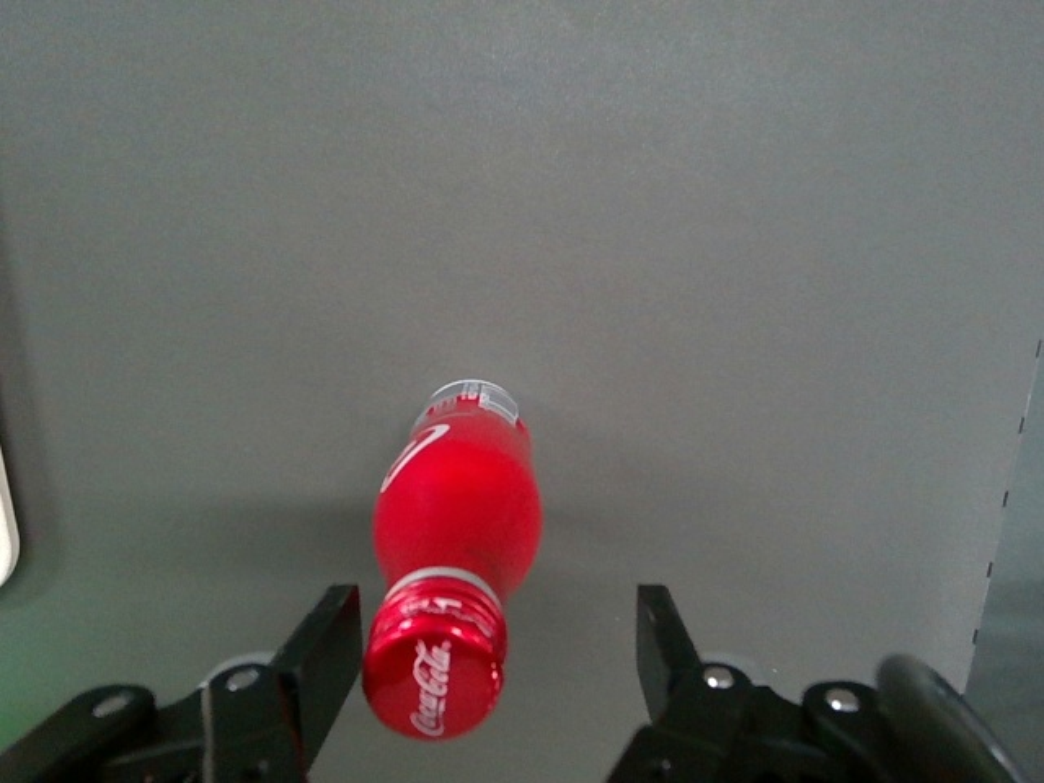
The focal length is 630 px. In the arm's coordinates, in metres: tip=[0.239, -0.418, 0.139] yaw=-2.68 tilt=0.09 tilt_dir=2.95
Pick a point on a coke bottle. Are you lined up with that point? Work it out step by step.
Coke bottle: at (454, 557)
Going straight down, the gripper lands at: (490, 608)
Offset right in the image ≈ -0.008 m
Offset up in the image ≈ 0.018 m
Image right, in the arm's axes = (cos(yaw), sin(yaw)) = (cos(-2.68), sin(-2.68)) = (-0.895, -0.445)
Image up, in the arm's axes = (-sin(yaw), cos(yaw)) = (0.445, -0.895)
Move = offset right · image right + offset up · image up = -0.008 · (-0.895, -0.445) + 0.018 · (0.445, -0.895) = (0.015, -0.013) m
New position = tip + move = (0.239, -0.418) + (0.015, -0.013) = (0.254, -0.431) m
Distance to move = √(0.015² + (-0.013)²) = 0.01985 m
Lined up (within 0.02 m)? 0.01985 < 0.02, so yes
